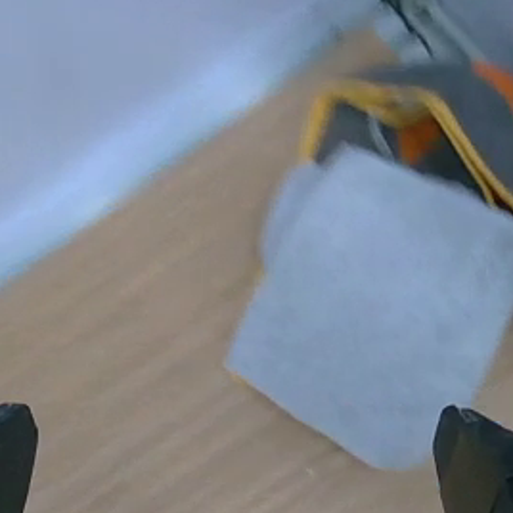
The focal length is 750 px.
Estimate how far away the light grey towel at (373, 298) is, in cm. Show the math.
Real span ≈ 15.9 cm
Opposite edges: (309, 424), (435, 181)
Apparent span = √((435 - 309)² + (424 - 181)²) = 274 px
Distance = focal length × real span / apparent span = 750 × 15.9 / 274 = 43.5 cm
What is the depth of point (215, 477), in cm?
44.5
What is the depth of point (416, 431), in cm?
41.3
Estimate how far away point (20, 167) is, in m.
0.425
